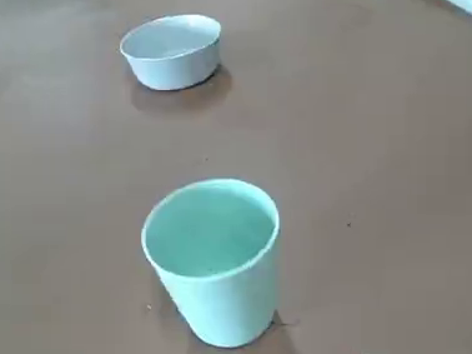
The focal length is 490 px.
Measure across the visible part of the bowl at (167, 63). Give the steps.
True span ~ 11.2 cm
Edge pixels: (121, 52), (217, 52)
Span in the image = 217 - 121 = 96 px
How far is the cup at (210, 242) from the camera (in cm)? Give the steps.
True span ~ 10.0 cm
Edge pixels: (210, 179), (210, 343)
Span in the image = 343 - 179 = 164 px
Depth = focal length * true span / span in the image = 490 * 10.0 / 164 = 29.9 cm
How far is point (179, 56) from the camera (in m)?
0.517
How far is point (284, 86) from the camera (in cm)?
53.4
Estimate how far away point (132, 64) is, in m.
0.541
